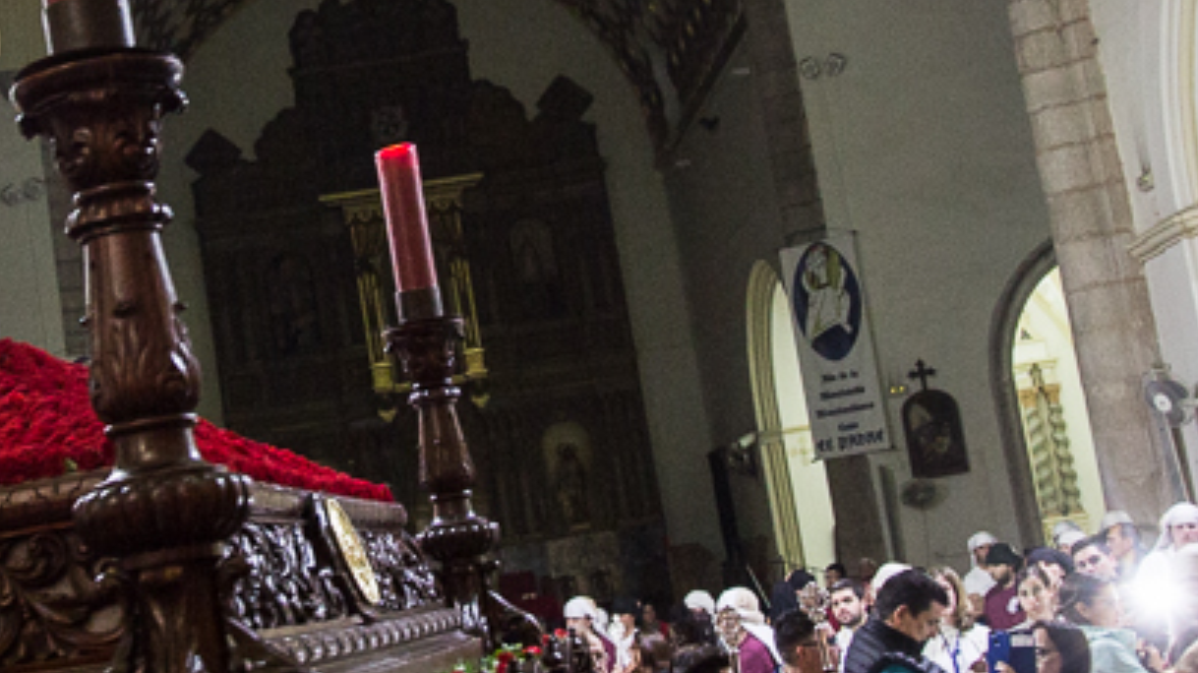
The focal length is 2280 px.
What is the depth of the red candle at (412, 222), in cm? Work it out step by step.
Opposite edges: (395, 144), (422, 319)
Physical span ≈ 38.4 cm
Span in the image = √((422 - 395)² + (319 - 144)²) = 177 px
Distance = focal length × physical span / span in the image = 2280 × 38.4 / 177 = 494.6 cm
